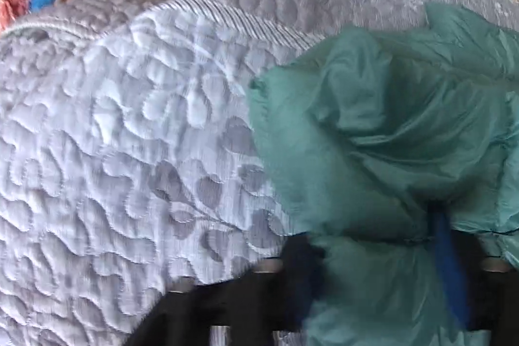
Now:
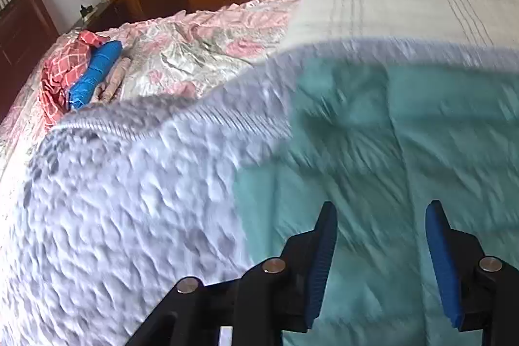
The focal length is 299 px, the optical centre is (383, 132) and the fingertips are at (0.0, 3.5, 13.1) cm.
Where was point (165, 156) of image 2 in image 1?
[134, 59]
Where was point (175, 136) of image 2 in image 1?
[152, 31]
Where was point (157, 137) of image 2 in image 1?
[125, 33]
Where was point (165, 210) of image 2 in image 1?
[126, 136]
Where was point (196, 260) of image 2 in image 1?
[166, 212]
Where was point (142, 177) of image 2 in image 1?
[98, 87]
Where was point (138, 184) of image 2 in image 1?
[91, 99]
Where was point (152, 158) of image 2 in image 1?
[115, 60]
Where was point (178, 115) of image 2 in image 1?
[158, 6]
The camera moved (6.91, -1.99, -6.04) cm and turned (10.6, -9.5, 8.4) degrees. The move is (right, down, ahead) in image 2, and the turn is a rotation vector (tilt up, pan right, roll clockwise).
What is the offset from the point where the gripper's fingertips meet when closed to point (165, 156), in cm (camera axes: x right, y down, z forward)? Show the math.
In image 1: (134, 59)
Lens distortion: significant, but it mostly cancels in the depth
With the camera's turn undone = (134, 59) rotated by (-10.6, 9.5, -8.4) degrees = (208, 149)
Parallax in x = 208 - 165 = 43 px
Pixels from centre = 208 - 383 = -175 px
Depth = (focal length · move right - pixels from centre · move ahead) / parallax = (299 · 6.91 - (-175) · (-6.04)) / 43 = (2066.09 - 1057) / 43 = 1009.09 / 43 = 23.5 cm
Right of the camera ≈ -21.4 cm
Down from the camera ≈ 2.3 cm
From the fingertips = (right, down, depth) - fingertips = (-21.4, 2.3, 23.5) - (0.0, 3.5, 13.1) = (-21.4, -1.2, 10.4) cm
Between the fingers? no
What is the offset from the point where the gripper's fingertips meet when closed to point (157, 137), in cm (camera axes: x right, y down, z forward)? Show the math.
In image 1: (125, 33)
Lens distortion: too large to triangulate
Estimated depth ≈ 24.2 cm
Right of the camera ≈ -23.2 cm
Down from the camera ≈ 0.5 cm
From the fingertips = (right, down, depth) - fingertips = (-23.2, 0.5, 24.2) - (0.0, 3.5, 13.1) = (-23.2, -3.0, 11.1) cm
Between the fingers? no
